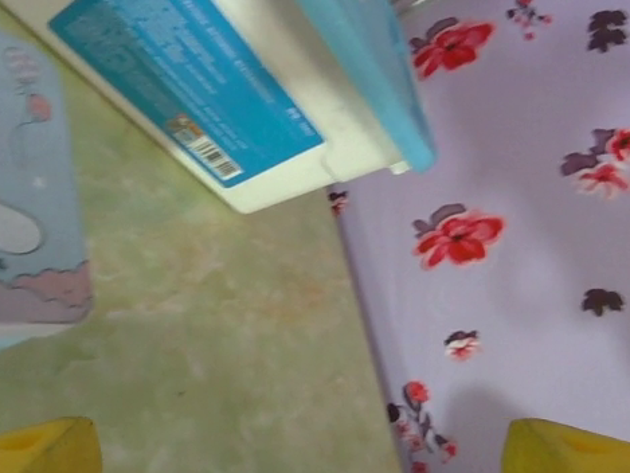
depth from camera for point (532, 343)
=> It's 63.8 cm away.
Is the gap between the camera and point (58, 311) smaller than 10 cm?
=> no
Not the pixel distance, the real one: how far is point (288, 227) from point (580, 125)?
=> They're about 39.0 cm apart.
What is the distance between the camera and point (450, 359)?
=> Maybe 67.6 cm.
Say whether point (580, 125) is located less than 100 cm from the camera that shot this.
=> yes
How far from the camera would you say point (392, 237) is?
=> I'd say 74.6 cm.
